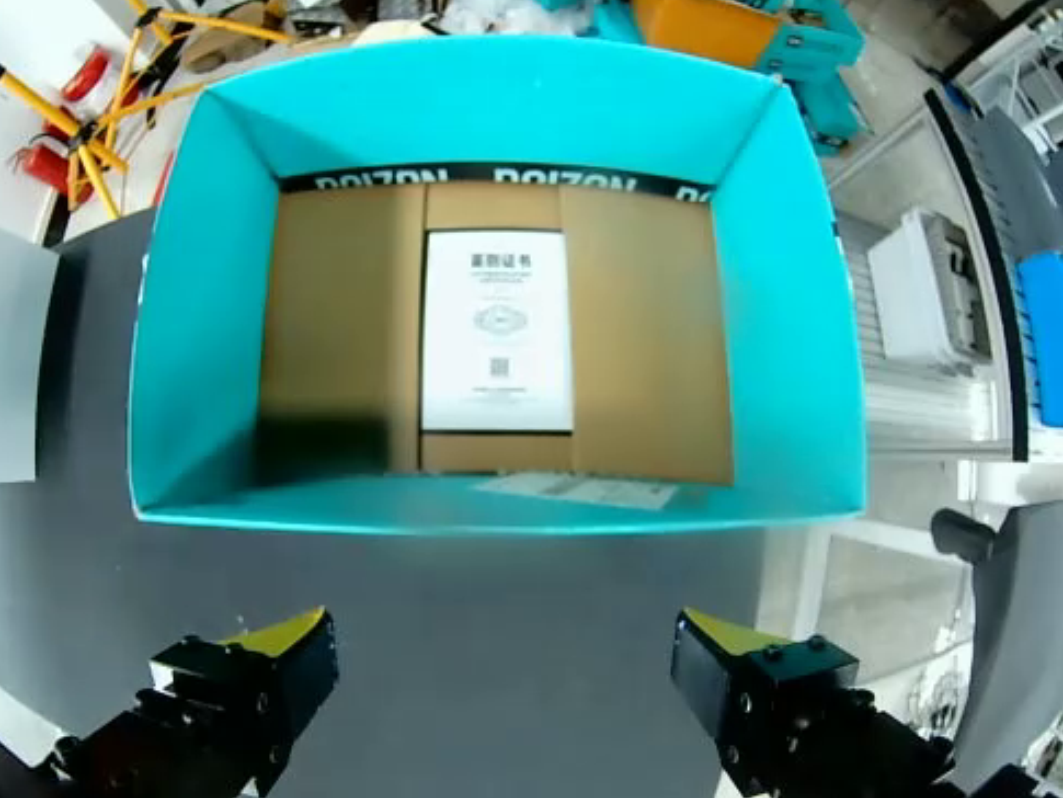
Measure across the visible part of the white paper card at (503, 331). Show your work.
True size ≈ 11.1 cm
Endpoints: (424, 331), (568, 331)
Size in the image = 568 − 424 = 144 px
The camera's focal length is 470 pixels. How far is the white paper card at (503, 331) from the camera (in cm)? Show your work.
Depth = focal length × true size / size in the image = 470 × 11.1 / 144 = 36.2 cm
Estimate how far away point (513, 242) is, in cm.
34.3
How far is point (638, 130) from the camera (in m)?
0.267
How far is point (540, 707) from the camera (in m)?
0.352
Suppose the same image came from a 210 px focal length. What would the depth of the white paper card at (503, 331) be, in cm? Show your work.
Depth = focal length × true size / size in the image = 210 × 11.1 / 144 = 16.2 cm
